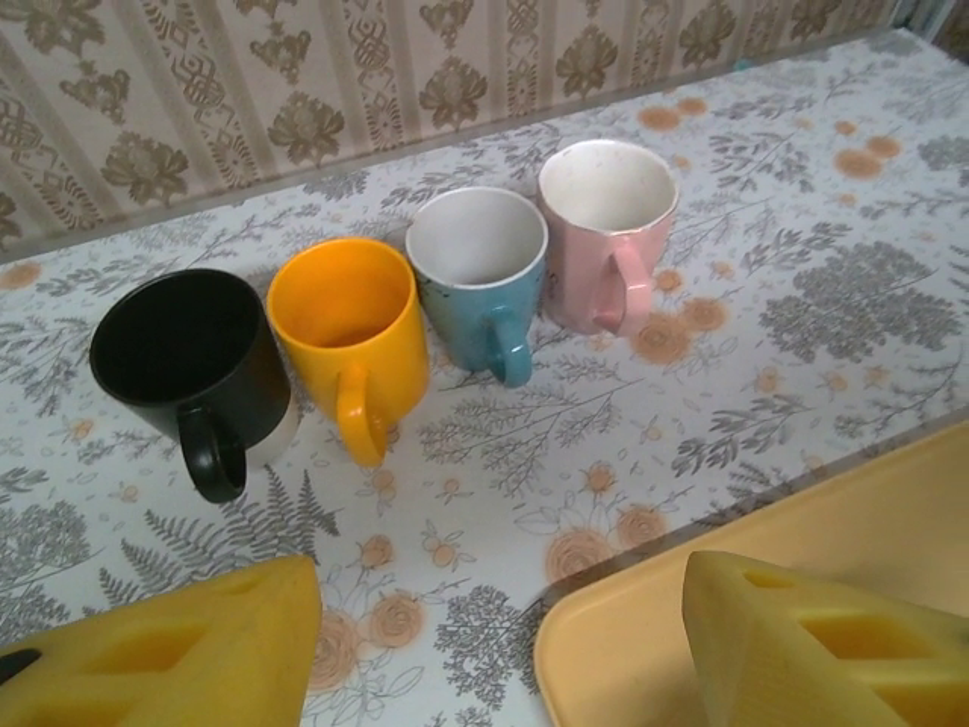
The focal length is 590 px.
Looking through the camera, the pink mug located at (607, 193) is about 14.9 in away.
The separation between the fingertips and the orange mug located at (344, 311) measures 11.6 in.
To line the gripper up with the pink mug located at (607, 193) in its own frame, it must move 0.2 in up.
